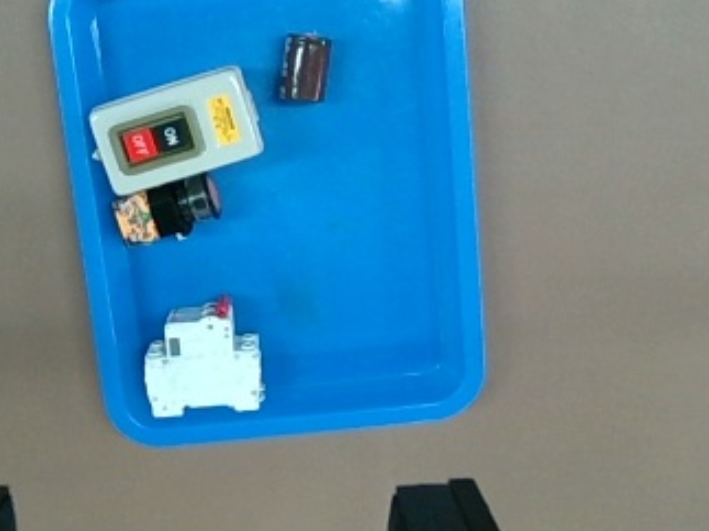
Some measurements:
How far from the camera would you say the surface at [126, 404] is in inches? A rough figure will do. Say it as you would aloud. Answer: Twenty-three inches
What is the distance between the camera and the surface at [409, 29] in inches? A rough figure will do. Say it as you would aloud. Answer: Twenty-two inches
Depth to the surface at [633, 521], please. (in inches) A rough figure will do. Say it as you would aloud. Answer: Twenty-seven inches
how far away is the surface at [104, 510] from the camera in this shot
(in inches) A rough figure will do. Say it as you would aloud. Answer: Twenty-five inches
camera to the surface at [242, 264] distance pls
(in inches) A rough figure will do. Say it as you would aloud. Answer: Twenty-three inches
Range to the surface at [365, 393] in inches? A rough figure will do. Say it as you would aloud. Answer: Twenty-four inches
